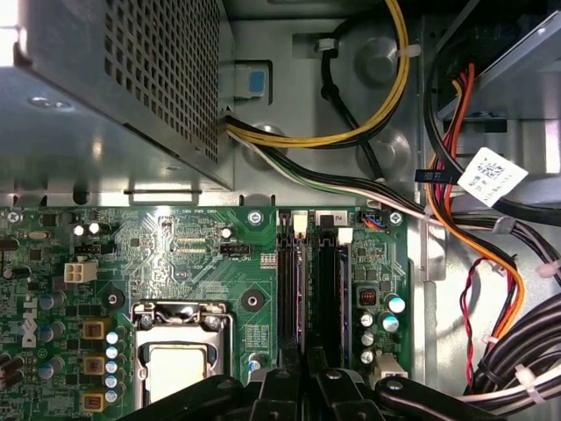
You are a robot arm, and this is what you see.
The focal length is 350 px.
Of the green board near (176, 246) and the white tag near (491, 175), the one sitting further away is the green board.
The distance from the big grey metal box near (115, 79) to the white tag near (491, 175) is 9.9 centimeters.
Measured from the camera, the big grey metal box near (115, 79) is 6.6 centimeters away.
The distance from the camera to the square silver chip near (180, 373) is 17.5 centimeters.
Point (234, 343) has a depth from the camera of 17.9 centimeters.
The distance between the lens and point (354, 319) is 17.0 centimeters.
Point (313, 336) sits 14.8 centimeters from the camera.
